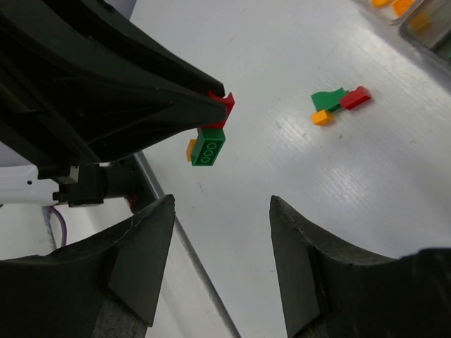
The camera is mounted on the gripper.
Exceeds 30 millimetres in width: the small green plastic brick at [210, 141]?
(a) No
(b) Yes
a
